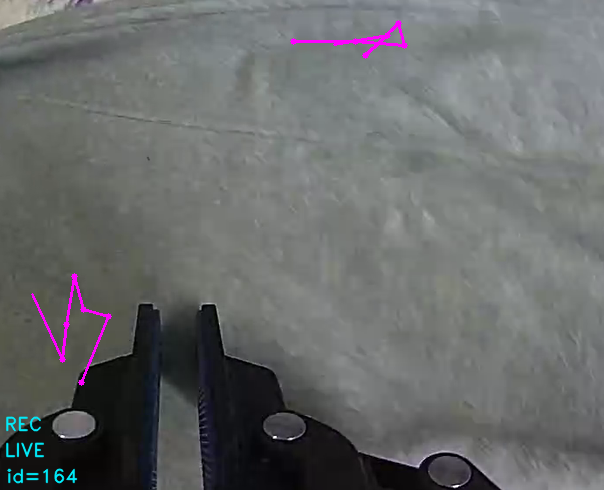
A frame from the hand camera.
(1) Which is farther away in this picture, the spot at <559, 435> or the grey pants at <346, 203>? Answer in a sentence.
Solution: Comparing the spot at <559, 435> with the grey pants at <346, 203>, the object at greater depth is the grey pants at <346, 203>.
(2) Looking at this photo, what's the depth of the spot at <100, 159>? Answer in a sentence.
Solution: The depth of the spot at <100, 159> is 0.185m.
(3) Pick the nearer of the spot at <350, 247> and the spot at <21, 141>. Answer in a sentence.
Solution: Looking at the spot at <350, 247> and the spot at <21, 141>, the camera sits closer to the spot at <350, 247>.
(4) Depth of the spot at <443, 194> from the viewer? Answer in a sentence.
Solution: The spot at <443, 194> appears at a camera distance of 0.142m.
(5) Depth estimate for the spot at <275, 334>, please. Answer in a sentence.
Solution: Along the camera's viewing axis, the spot at <275, 334> is 0.142m out.
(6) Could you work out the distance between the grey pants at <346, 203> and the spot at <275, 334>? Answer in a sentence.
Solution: The direct distance between the grey pants at <346, 203> and the spot at <275, 334> works out to 0.041m.
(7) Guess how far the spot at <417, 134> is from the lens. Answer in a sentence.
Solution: Seen from the camera, the spot at <417, 134> lies at a depth of 0.151m.
